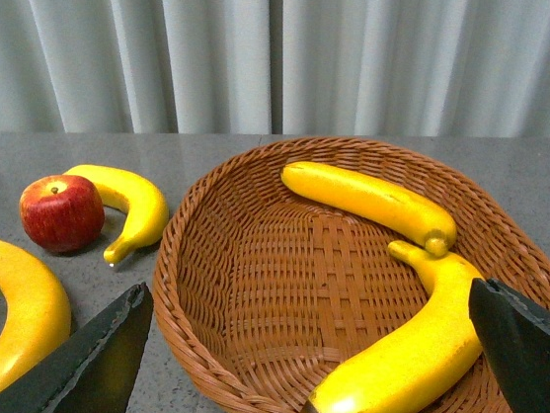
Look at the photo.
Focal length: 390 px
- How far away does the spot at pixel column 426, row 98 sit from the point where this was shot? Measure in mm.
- 611 millimetres
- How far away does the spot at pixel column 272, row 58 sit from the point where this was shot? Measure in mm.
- 588 millimetres
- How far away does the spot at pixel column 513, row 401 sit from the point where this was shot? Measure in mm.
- 87 millimetres
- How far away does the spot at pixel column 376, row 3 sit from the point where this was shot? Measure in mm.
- 530 millimetres
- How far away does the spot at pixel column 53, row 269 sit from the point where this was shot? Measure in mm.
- 344 millimetres
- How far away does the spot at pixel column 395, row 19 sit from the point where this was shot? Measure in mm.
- 546 millimetres
